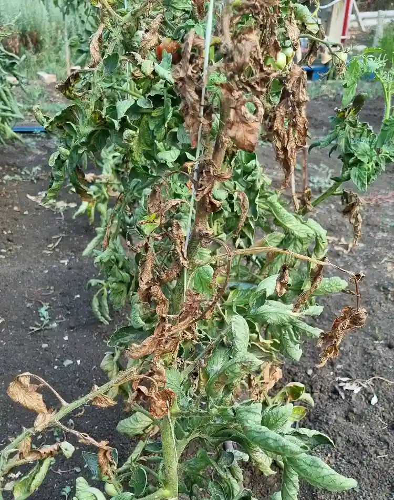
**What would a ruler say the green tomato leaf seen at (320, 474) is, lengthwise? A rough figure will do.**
Probably 9 cm.

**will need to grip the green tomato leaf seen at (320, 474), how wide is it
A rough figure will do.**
It's about 3 cm across.

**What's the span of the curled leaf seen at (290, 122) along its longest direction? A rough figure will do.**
Probably 16 cm.

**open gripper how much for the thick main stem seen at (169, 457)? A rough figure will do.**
I'd say 2 cm.

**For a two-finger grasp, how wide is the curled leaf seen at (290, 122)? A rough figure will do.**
Approximately 5 cm.

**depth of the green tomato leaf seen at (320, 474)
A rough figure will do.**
It's roughly 88 cm from the lens.

